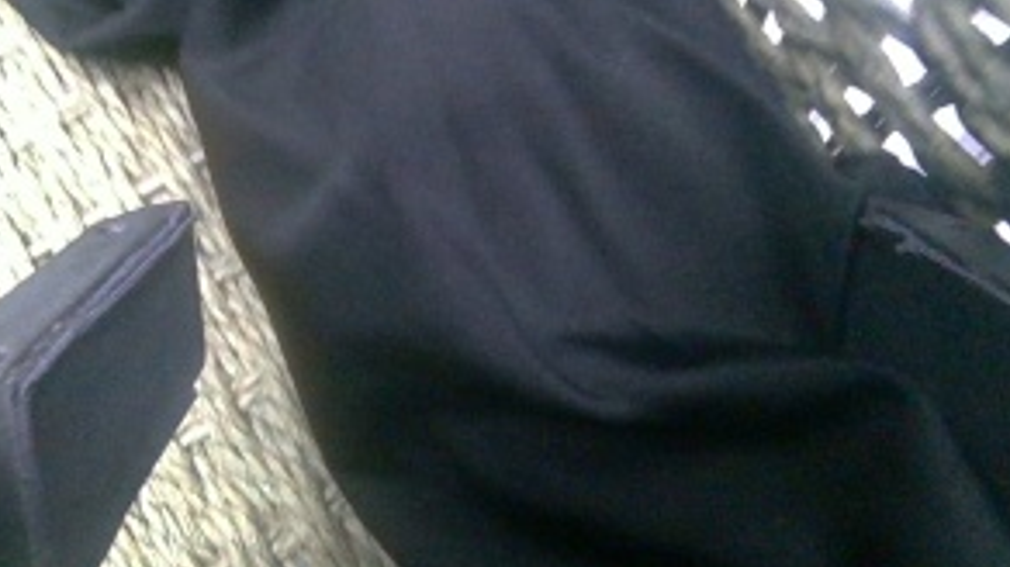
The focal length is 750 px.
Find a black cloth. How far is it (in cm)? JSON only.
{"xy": [541, 212], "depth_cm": 11.3}
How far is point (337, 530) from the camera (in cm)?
13.7
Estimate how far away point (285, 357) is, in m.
0.142
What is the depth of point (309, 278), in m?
0.120
